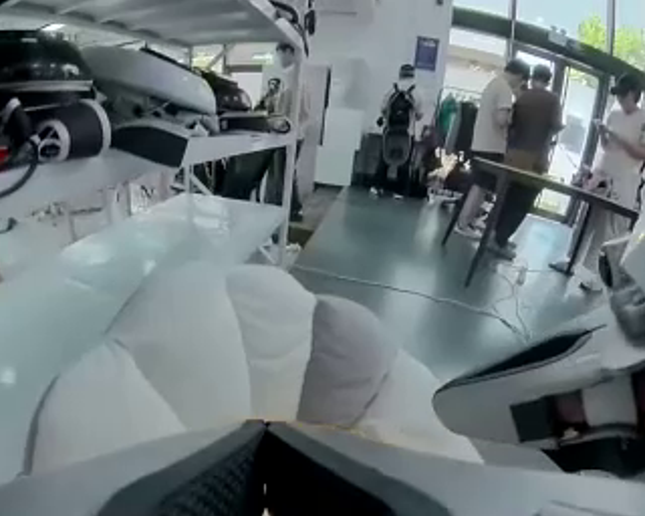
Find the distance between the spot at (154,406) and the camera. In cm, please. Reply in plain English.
The spot at (154,406) is at a depth of 36.3 cm.
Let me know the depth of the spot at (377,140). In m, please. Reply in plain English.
Relative to the camera, the spot at (377,140) sits at a depth of 3.854 m.
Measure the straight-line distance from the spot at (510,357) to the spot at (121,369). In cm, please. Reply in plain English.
The estimated distance from the spot at (121,369) to the spot at (510,357) is 44.0 cm.
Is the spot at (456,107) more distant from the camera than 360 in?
No
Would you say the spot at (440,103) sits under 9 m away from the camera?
Yes
